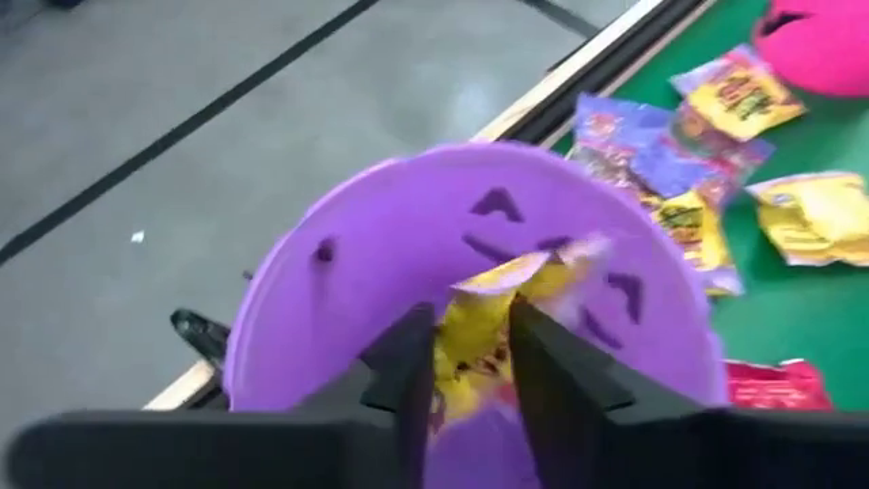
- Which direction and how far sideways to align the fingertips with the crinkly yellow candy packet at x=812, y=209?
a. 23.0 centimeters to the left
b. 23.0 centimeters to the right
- b.
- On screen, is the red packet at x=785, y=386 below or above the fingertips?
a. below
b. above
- a.
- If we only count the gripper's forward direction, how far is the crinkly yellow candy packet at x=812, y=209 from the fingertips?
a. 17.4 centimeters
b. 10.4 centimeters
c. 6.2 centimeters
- a.
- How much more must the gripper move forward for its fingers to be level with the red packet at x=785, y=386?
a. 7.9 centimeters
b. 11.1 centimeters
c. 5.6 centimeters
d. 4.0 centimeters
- b.
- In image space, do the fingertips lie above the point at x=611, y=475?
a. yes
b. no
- a.
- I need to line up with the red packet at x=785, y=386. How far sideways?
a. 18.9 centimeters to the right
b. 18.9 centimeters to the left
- a.
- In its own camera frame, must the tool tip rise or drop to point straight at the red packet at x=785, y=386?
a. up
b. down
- b.
